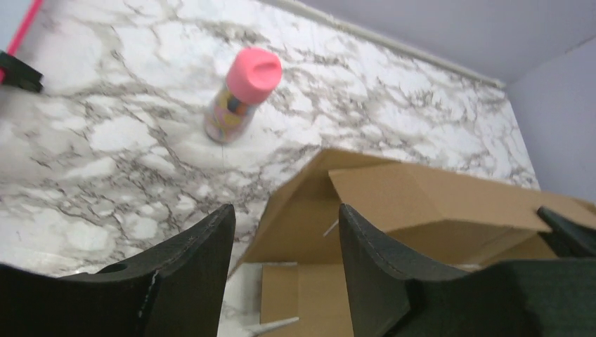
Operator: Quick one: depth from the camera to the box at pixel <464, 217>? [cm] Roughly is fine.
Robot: The camera is 20cm from the box at pixel <464, 217>.
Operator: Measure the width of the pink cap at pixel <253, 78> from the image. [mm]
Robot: roughly 40mm
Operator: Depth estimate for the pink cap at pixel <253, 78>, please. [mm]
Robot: It's about 252mm away.
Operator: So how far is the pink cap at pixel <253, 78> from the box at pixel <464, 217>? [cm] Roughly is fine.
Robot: I get 19cm.
